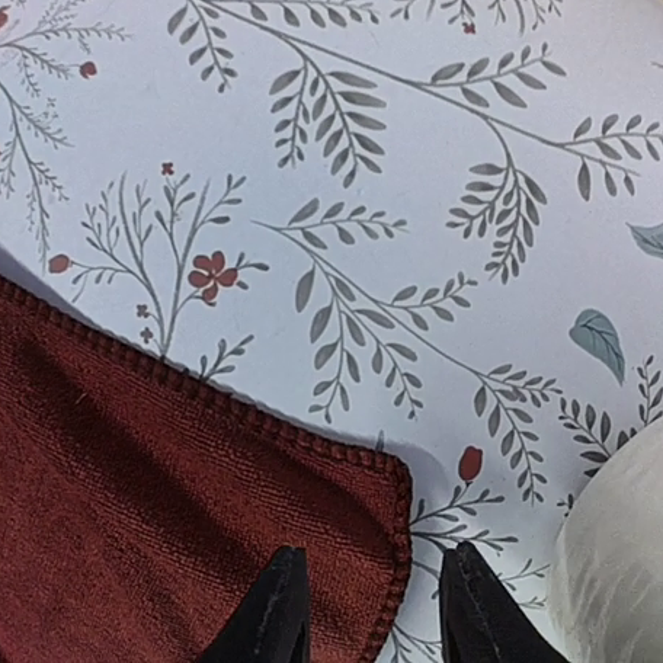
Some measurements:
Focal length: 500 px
> how far left or right do the fingers have to go to be in line with the reddish-brown towel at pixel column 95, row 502
Measure in mm. Use a full sentence.
The lateral move that lines the hand up with the reddish-brown towel is 85 millimetres to the left.
